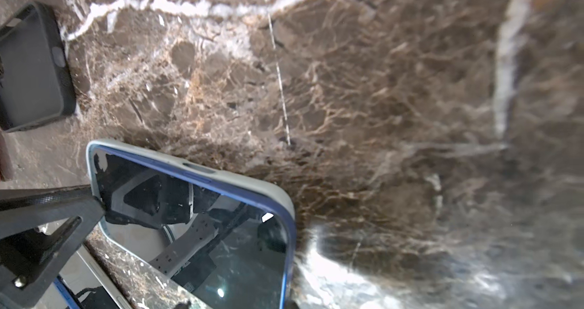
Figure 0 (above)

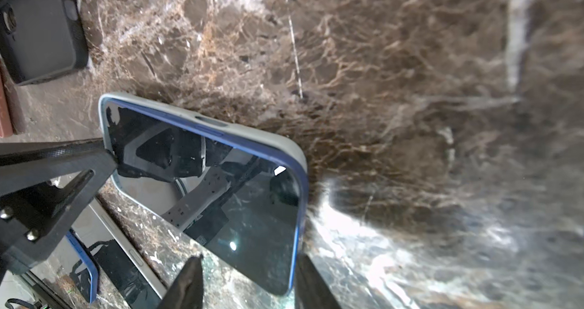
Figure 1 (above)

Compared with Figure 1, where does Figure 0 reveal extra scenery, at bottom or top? top
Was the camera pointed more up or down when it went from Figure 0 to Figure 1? down
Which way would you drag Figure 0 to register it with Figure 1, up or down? up
